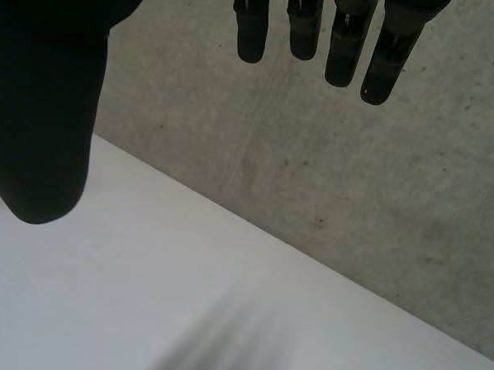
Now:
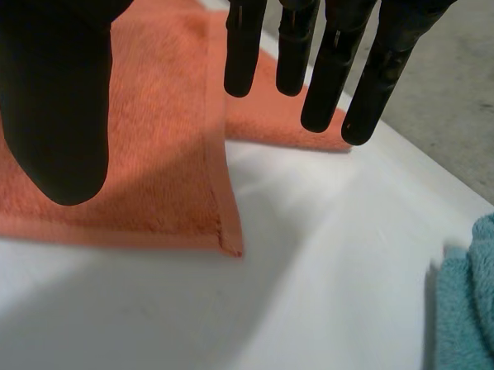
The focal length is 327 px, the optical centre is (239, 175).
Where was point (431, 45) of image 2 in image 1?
[372, 215]
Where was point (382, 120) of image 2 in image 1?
[348, 279]
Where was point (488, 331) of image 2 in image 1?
out of view
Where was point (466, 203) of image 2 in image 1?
[445, 361]
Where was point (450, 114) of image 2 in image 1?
[403, 268]
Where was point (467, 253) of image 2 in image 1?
out of view
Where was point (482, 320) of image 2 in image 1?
out of view
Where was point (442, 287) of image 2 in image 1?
out of view
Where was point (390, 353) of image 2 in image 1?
out of view
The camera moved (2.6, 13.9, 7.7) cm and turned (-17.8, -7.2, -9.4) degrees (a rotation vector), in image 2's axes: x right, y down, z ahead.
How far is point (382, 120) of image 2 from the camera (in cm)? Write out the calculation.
Same point in image 1: (348, 279)
Lens distortion: small
Corrected for the turn = (348, 279) rotated by (17.8, 7.2, 9.4) degrees = (378, 196)
Shift in y = 196 - 120 = 76 px
Pixels from centre = 196 - 175 = 21 px
Depth = (focal length * move down - pixels from centre * move ahead) / shift = (327 * 13.9 - 21 * 7.7) / 76 = (4545.3 - 161.7) / 76 = 4383.6 / 76 = 57.7 cm
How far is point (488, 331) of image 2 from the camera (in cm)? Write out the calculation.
Same point in image 1: out of view, so can't triangulate
Depth by eye ≈ 15.7 cm
